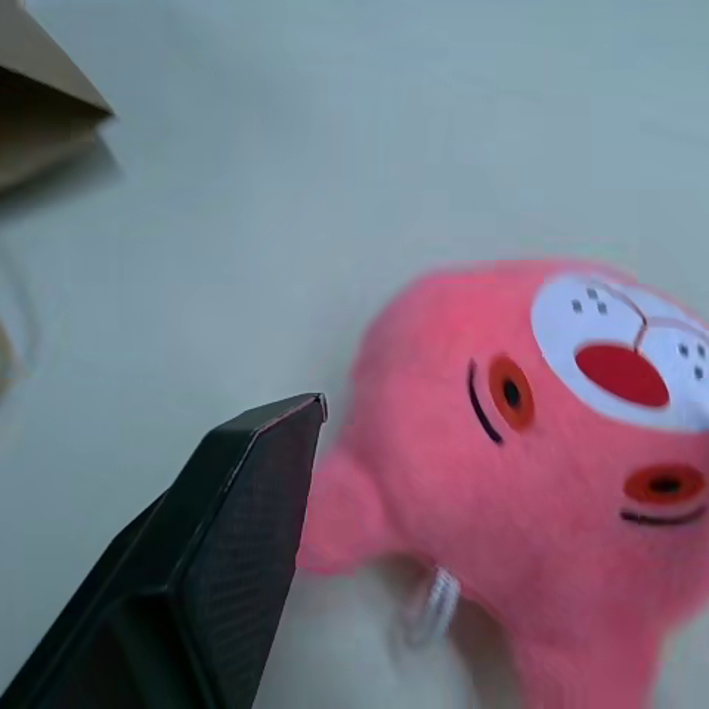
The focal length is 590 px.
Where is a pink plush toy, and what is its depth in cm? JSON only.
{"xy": [539, 443], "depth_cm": 11.3}
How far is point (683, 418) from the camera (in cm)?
11.6
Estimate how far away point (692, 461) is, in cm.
11.3
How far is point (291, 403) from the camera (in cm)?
9.3
